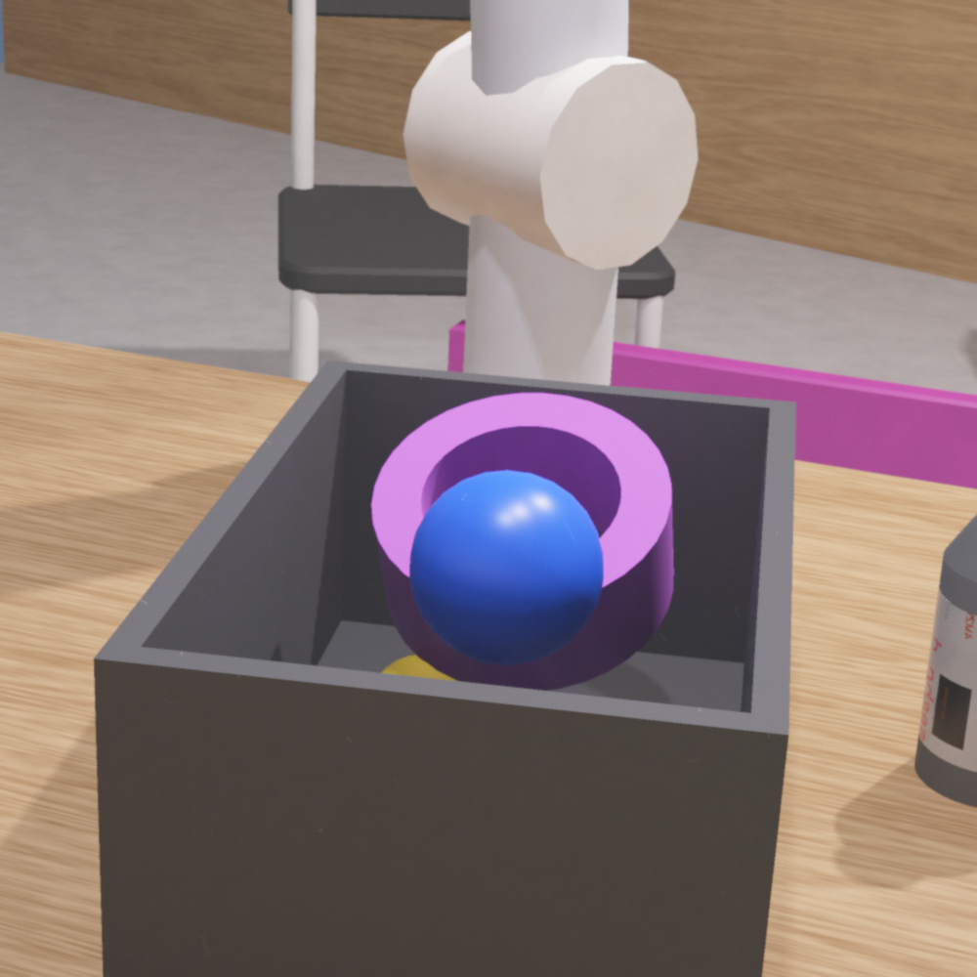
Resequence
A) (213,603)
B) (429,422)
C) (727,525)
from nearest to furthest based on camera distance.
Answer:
(213,603), (429,422), (727,525)

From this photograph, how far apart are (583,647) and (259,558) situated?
0.123 meters

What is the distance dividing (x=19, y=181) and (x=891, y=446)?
295.3 centimetres

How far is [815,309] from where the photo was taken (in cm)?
378.9

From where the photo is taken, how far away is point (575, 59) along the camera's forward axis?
962 millimetres

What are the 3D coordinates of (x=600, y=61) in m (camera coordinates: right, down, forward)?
(0.054, -0.207, 0.960)

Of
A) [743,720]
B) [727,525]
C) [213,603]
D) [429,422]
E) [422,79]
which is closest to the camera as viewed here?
[743,720]

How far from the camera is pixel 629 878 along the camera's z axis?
572 millimetres

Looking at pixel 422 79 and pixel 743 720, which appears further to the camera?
pixel 422 79

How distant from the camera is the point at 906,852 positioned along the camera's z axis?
72.3cm

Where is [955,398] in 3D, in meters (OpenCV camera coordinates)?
(0.474, -0.092, 2.011)

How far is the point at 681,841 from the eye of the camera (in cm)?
56.5

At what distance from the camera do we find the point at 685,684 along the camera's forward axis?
83.7cm

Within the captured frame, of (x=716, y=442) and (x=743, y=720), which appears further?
(x=716, y=442)

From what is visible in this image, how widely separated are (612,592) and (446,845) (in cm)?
16.5

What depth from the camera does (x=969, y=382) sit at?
339.3cm

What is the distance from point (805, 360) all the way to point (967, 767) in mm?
2766

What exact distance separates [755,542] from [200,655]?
1.075 ft

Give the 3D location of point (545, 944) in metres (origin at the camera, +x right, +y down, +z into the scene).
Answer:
(0.017, 0.134, 0.584)

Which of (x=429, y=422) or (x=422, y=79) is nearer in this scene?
(x=429, y=422)

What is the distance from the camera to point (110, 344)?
337.6 centimetres

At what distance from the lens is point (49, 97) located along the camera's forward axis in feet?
18.044

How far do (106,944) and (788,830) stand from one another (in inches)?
10.30
